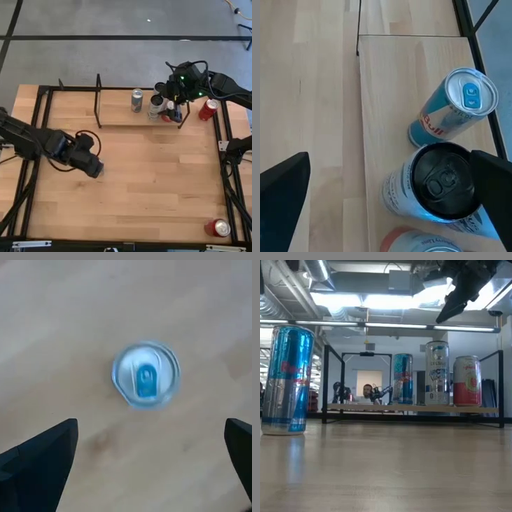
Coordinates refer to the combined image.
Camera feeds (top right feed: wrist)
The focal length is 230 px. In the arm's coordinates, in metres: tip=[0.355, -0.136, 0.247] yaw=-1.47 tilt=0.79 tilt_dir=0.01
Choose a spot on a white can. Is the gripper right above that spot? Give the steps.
White can: at (439, 185)
Going straight down, the gripper lands at: (357, 209)
Offset right in the image ≈ 0.046 m
Offset up in the image ≈ 0.001 m
Image right, in the arm's axes = (cos(yaw), sin(yaw)) = (cos(-1.47), sin(-1.47)) = (0.101, -0.995)
Image up, in the arm's axes = (-sin(yaw), cos(yaw)) = (0.995, 0.101)
Move = offset right × image right + offset up × image up = 0.046 × (0.101, -0.995) + 0.001 × (0.995, 0.101) = (0.006, -0.046) m
New position = tip + move = (0.355, -0.136) + (0.006, -0.046) = (0.361, -0.182) m
Distance to move = √(0.006² + (-0.046)²) = 0.046 m
Lined up (within 0.02 m)? 0.046 ≥ 0.02, so no
